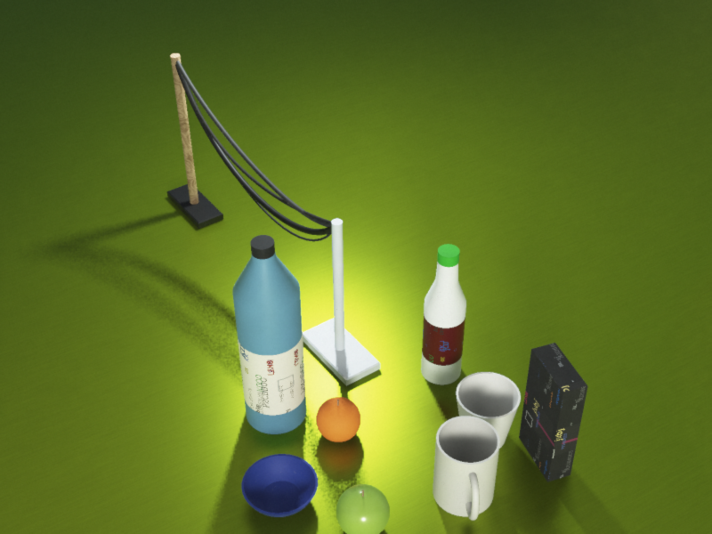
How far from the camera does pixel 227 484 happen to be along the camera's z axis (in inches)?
53.73

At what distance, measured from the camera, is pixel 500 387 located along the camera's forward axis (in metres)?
1.411

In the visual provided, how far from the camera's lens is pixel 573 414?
128.9cm

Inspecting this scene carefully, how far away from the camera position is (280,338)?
52.03 inches

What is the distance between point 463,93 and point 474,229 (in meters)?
0.484

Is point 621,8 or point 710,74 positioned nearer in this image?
point 710,74

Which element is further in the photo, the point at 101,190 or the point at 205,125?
the point at 101,190

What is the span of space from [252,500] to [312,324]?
36.5cm

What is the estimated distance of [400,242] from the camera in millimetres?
1775

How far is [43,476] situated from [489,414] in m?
0.626

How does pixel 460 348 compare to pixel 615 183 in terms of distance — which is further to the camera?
pixel 615 183

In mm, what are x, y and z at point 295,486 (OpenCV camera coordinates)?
(-82, 295, 1357)

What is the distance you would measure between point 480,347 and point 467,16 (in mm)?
1170

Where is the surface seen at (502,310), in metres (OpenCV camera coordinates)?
(0.237, 0.070, 1.635)

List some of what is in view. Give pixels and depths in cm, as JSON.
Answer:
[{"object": "mug", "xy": [462, 478], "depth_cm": 127.4}]

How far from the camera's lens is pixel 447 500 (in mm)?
1314

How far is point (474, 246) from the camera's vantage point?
1766 millimetres

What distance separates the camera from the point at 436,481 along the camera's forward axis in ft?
4.328
